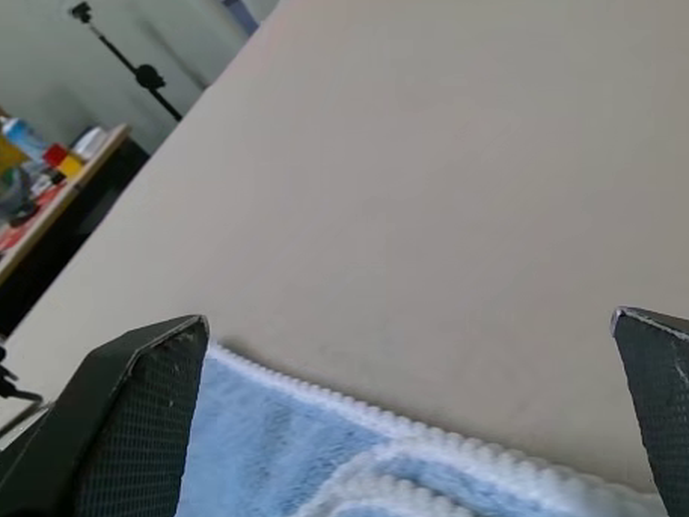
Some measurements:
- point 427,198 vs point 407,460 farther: point 427,198
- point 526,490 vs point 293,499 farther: point 293,499
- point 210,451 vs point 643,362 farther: point 210,451
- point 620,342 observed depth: 9.9 cm
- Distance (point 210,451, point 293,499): 6.4 cm
